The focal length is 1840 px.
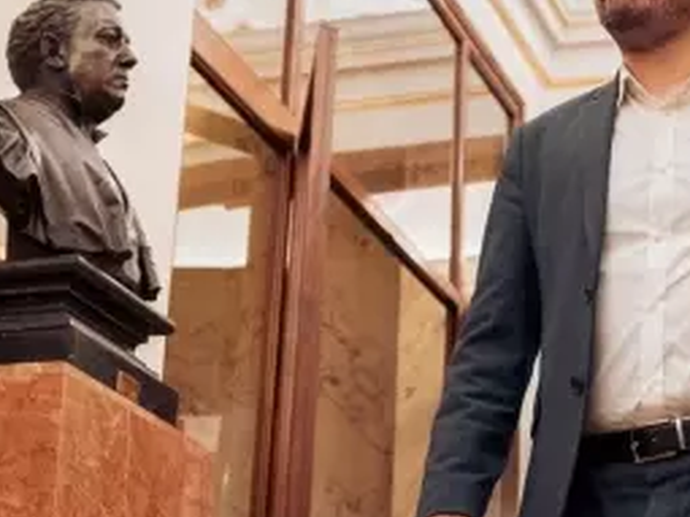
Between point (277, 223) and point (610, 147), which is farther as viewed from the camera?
point (277, 223)

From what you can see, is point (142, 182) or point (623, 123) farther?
point (142, 182)

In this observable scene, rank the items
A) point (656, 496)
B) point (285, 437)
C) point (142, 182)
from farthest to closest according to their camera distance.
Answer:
1. point (285, 437)
2. point (142, 182)
3. point (656, 496)

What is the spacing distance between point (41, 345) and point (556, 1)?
5.02 meters

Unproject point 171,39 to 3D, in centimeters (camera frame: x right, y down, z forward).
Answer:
(-37, -46, 390)

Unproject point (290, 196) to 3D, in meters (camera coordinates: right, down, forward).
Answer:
(-0.15, -0.17, 5.04)

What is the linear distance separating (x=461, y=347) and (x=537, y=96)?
5226 mm

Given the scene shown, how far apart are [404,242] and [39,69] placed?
3043 mm

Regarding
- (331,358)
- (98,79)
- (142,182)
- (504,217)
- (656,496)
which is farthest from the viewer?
(331,358)

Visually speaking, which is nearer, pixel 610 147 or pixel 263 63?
pixel 610 147

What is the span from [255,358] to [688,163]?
264 cm

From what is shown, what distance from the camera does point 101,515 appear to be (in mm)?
2589

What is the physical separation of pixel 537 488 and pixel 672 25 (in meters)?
0.61

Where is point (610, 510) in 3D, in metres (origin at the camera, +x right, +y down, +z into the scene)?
(0.29, 0.28, 2.06)

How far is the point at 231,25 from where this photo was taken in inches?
186

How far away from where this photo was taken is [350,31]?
565 centimetres

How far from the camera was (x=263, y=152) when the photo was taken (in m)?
4.95

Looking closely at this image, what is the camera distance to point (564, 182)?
230 cm

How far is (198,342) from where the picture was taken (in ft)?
15.5

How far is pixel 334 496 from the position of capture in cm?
583

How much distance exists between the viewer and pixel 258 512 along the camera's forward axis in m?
4.63

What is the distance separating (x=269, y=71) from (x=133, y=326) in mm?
2119

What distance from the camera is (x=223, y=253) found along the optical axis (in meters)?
4.79
